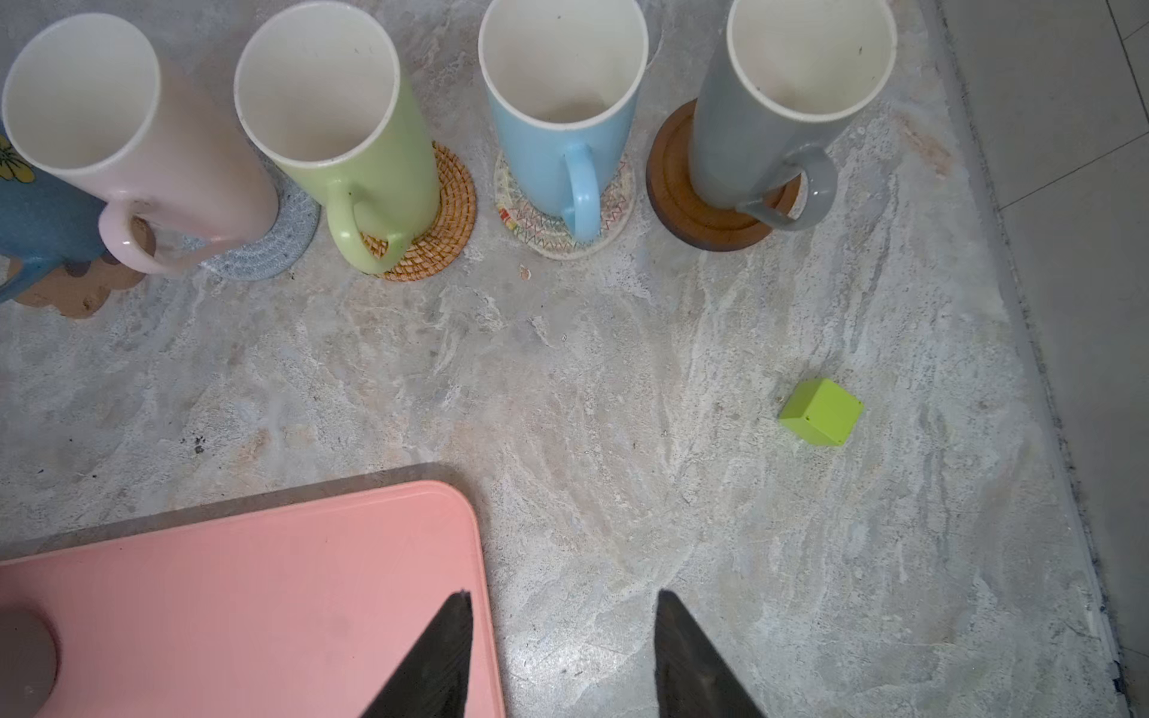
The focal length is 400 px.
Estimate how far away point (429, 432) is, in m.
0.29
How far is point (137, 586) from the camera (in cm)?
28.1
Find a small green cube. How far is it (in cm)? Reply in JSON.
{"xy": [820, 413], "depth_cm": 25.5}
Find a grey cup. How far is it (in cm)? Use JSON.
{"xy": [777, 124], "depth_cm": 19.6}
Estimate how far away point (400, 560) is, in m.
0.28
